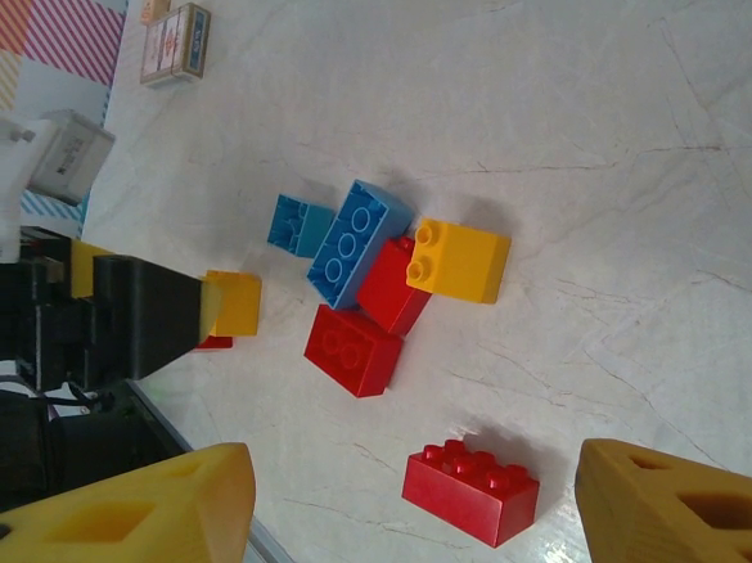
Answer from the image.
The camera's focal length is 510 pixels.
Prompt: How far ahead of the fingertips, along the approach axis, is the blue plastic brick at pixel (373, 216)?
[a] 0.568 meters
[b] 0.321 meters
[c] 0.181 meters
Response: [c] 0.181 meters

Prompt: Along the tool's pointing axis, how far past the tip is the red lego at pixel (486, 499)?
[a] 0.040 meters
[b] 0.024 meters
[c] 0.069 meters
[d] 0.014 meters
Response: [c] 0.069 meters

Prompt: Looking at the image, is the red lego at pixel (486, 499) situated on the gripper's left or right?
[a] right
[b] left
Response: [a] right

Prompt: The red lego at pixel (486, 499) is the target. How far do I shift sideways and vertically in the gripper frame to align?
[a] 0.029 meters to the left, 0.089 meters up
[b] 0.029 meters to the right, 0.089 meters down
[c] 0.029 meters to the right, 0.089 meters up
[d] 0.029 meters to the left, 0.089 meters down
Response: [b] 0.029 meters to the right, 0.089 meters down

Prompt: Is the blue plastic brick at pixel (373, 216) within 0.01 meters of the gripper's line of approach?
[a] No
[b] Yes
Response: [a] No

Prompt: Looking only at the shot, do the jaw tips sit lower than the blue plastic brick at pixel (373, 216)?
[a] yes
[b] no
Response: [a] yes

